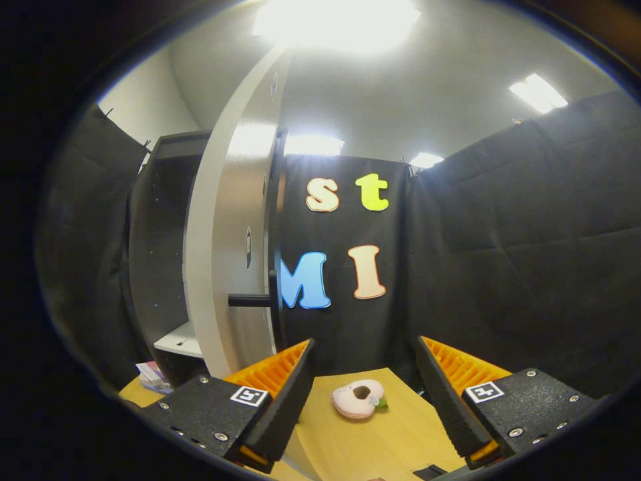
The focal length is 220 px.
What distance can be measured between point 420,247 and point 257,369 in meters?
1.01

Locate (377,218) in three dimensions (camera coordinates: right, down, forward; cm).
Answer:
(30.0, -13.2, 109.7)

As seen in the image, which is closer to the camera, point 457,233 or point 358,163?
point 457,233

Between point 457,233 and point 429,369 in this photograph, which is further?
point 457,233

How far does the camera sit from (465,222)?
752mm

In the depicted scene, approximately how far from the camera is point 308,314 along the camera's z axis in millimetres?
935

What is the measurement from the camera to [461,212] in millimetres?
783

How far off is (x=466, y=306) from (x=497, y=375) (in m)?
0.80

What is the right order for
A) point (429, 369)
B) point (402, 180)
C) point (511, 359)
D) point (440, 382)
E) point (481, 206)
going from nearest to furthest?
point (440, 382) < point (429, 369) < point (511, 359) < point (481, 206) < point (402, 180)

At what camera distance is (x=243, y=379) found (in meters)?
0.09

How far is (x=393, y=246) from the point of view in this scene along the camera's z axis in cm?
105.0

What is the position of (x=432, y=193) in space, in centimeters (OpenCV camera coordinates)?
(56.4, -28.3, 96.6)

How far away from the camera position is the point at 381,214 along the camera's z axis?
1.10m

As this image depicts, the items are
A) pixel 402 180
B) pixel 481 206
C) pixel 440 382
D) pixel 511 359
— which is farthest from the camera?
pixel 402 180

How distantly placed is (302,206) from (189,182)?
2.016 feet

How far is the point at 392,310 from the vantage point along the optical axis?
3.123 ft

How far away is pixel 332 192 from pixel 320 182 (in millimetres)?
97

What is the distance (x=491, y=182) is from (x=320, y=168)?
89.7cm

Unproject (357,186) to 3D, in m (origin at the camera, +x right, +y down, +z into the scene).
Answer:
(0.200, -0.345, 1.158)

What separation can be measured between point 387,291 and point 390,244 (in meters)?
0.28

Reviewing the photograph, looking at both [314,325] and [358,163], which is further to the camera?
[358,163]

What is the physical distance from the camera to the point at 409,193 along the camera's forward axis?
3.704 feet

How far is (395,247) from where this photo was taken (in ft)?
3.44
